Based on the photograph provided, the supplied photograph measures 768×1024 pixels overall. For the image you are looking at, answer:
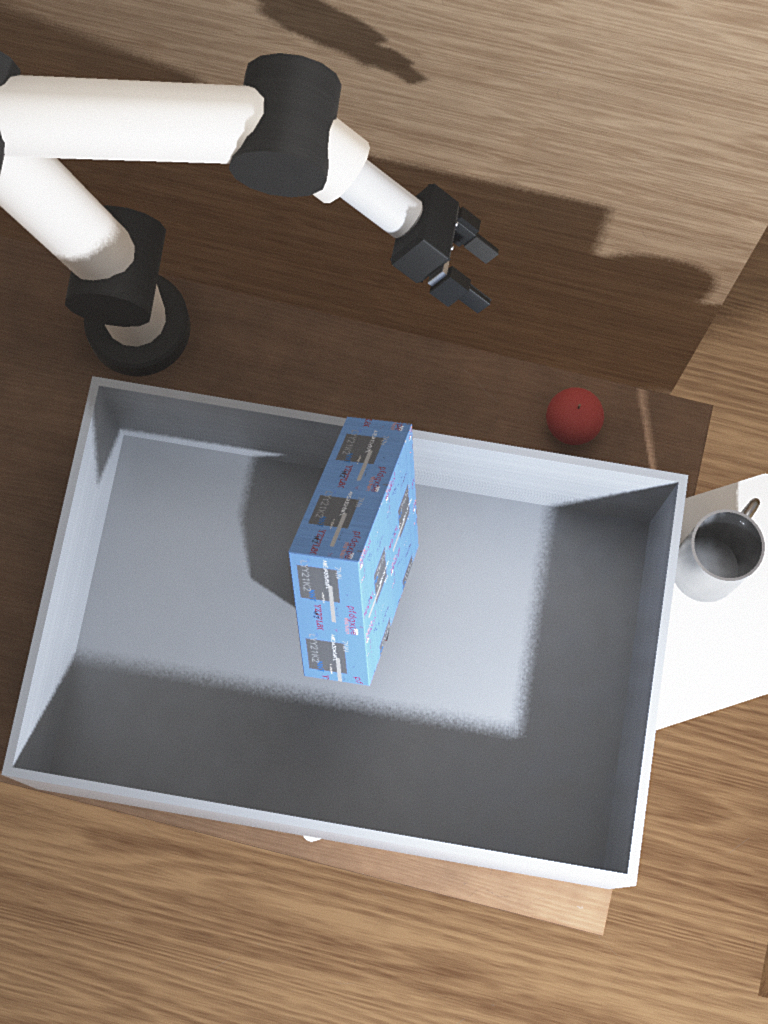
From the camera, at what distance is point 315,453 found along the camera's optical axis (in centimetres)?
169.9

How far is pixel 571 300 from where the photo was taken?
82.75 inches

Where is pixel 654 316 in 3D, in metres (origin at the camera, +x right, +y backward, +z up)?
(0.352, -2.085, 0.255)

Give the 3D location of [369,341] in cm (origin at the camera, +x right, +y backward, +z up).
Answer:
(-1.6, -179.1, 19.1)

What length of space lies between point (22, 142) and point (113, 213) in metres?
0.26

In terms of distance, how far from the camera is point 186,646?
170.0 centimetres

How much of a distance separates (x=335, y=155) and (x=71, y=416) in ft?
1.67

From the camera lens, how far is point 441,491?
1.75 m

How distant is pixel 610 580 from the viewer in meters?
1.72

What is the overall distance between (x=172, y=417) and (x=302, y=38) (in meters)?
0.41

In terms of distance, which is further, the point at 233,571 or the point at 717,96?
the point at 233,571

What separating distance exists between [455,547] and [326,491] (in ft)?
1.02

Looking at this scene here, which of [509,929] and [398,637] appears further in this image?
[509,929]

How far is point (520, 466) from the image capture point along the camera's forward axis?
1.62 m

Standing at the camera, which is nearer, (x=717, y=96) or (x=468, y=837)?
(x=717, y=96)

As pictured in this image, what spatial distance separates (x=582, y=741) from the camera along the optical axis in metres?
1.68

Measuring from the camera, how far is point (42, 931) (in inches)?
88.64
